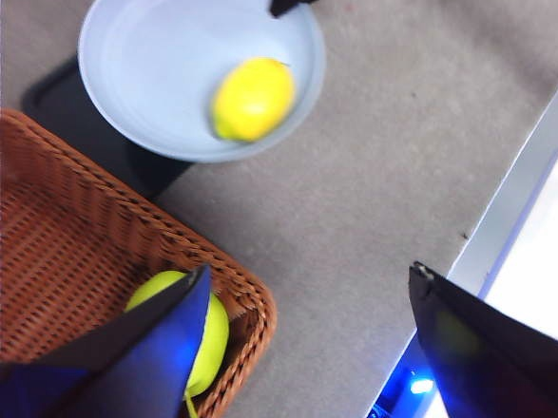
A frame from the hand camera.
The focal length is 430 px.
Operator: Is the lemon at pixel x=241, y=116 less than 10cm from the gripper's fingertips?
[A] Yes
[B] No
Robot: B
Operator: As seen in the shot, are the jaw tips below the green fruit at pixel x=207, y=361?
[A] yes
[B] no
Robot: B
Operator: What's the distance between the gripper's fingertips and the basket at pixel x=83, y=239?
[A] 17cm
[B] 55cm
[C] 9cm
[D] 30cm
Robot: D
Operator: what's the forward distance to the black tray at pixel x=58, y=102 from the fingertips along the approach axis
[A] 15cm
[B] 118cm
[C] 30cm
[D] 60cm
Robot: C
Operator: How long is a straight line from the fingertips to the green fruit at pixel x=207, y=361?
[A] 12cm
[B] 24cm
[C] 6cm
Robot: C
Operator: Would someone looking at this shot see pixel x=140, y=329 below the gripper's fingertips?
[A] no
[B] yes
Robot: B
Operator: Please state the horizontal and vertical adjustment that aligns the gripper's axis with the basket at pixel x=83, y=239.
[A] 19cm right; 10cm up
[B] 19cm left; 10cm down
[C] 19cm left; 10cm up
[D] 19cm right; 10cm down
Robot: B
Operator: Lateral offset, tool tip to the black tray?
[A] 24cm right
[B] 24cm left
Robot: B
